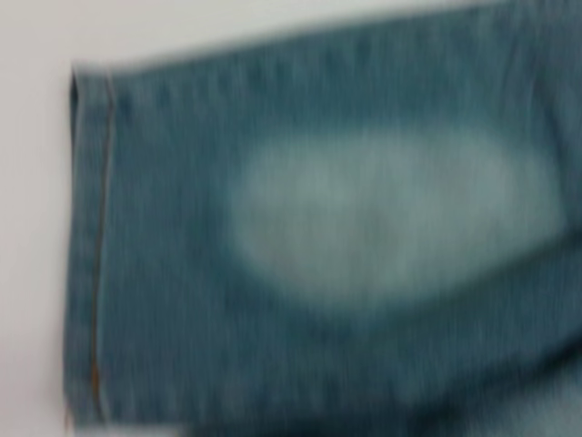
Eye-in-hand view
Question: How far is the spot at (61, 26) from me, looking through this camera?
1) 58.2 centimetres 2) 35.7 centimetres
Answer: 2) 35.7 centimetres

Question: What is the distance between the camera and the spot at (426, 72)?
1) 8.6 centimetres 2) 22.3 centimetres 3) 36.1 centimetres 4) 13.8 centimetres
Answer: 3) 36.1 centimetres

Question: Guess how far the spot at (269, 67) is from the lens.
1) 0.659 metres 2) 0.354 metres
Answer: 2) 0.354 metres

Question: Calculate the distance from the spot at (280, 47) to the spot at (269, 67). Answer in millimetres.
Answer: 17 millimetres

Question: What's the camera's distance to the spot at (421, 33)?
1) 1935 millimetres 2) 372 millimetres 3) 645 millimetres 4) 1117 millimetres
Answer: 2) 372 millimetres

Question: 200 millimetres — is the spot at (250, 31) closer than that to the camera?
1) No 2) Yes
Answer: 1) No

